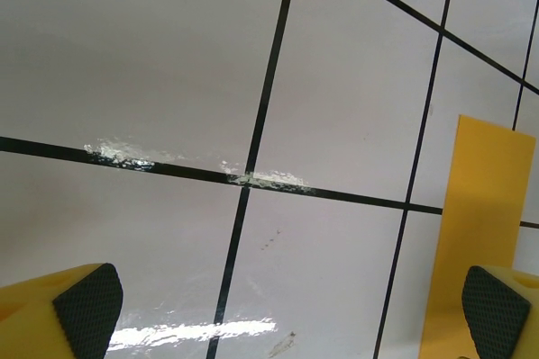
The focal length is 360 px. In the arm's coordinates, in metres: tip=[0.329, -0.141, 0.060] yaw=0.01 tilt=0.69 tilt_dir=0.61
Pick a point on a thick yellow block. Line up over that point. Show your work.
Thick yellow block: pixel (491, 154)
Going straight down, the gripper lands at: (214, 230)
Gap right in the image: about 0.195 m
Gap up in the image: about 0.019 m
Image right, in the arm's axes = (cos(yaw), sin(yaw)) = (cos(0.01), sin(0.01)) = (1.000, 0.010)
Image up, in the arm's axes = (-sin(yaw), cos(yaw)) = (-0.010, 1.000)
Move = gap right * image right + gap up * image up = 0.195 * (1.000, 0.010) + 0.019 * (-0.010, 1.000) = (0.195, 0.021) m
Goal = tip + move = (0.329, -0.141) + (0.195, 0.021) = (0.524, -0.120) m
Distance to move = sqrt(0.195^2 + 0.021^2) = 0.196 m
Already lined up (within 0.02 m)? 0.196 >= 0.02, so no
